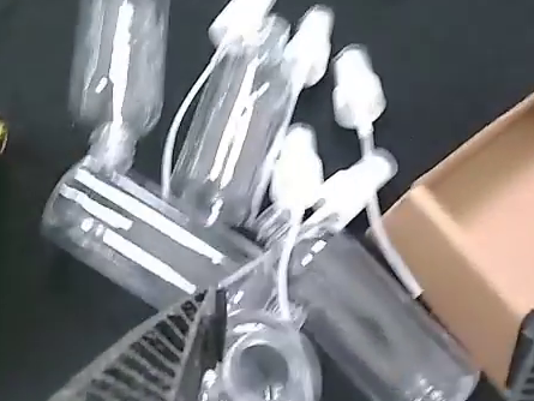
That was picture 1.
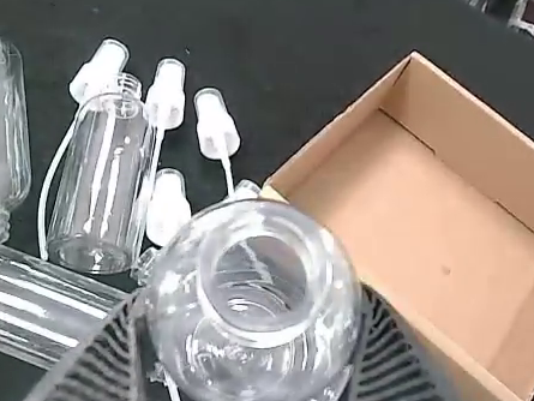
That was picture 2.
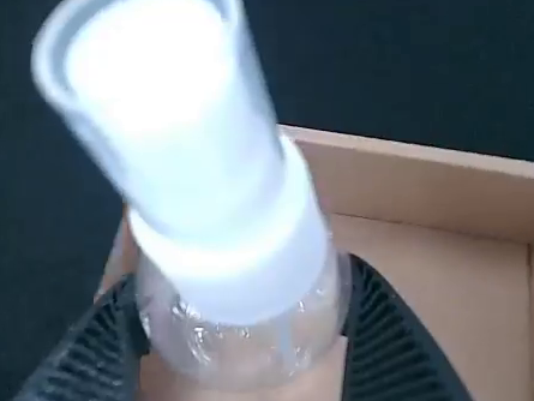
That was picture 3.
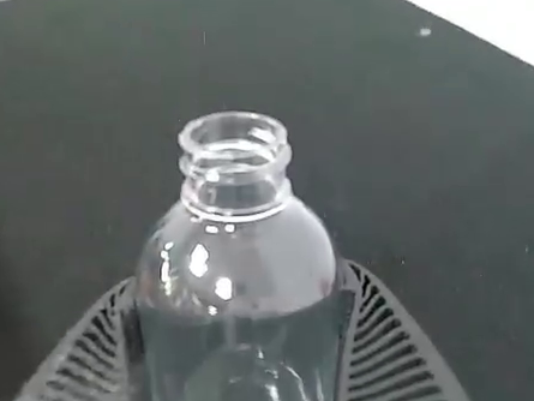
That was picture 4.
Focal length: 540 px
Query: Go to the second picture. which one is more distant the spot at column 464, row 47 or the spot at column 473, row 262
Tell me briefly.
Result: the spot at column 464, row 47
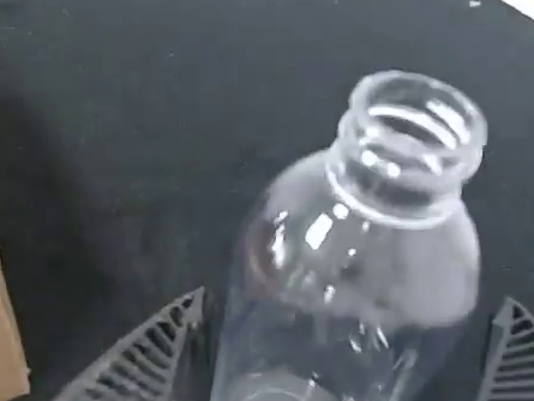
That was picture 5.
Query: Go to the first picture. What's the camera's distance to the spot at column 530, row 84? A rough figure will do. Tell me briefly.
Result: I'd estimate 33 centimetres.
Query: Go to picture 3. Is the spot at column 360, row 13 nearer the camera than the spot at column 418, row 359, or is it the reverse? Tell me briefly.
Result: That's the spot at column 418, row 359.
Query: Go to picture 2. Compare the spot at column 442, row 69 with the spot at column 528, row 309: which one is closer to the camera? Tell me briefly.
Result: Closer: the spot at column 528, row 309
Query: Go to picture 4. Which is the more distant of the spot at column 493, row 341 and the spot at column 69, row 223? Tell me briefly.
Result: The farther one is the spot at column 69, row 223.
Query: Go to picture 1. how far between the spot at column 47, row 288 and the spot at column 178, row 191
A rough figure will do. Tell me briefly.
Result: About 7 centimetres, straight-line.
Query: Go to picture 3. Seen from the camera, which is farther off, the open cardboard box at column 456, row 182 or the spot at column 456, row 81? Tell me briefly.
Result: The spot at column 456, row 81 sits farther back.
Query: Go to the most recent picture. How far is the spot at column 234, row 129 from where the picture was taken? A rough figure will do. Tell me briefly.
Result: That's 25 centimetres.
